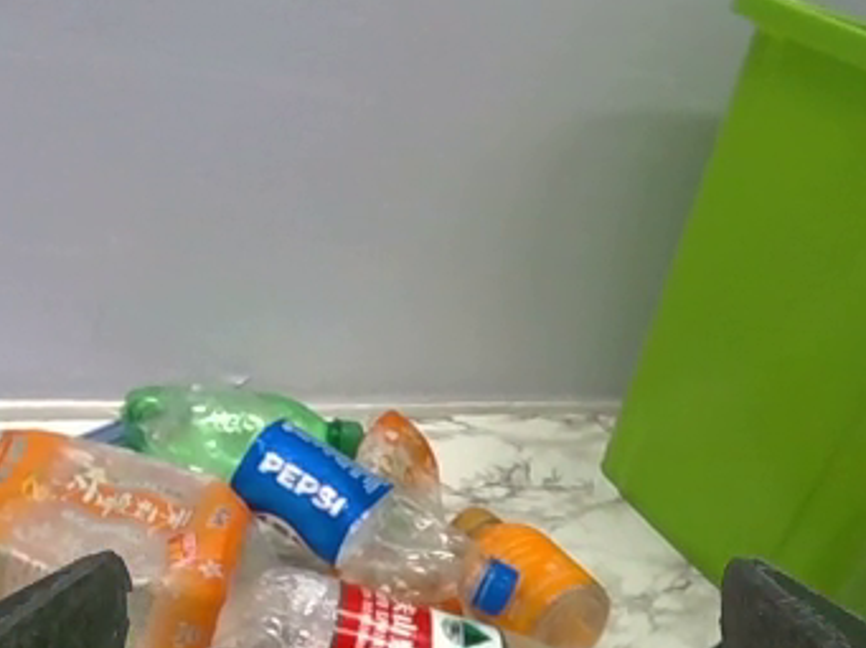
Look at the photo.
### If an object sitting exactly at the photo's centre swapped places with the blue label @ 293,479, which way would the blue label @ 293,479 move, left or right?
right

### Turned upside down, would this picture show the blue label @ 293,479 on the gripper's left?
no

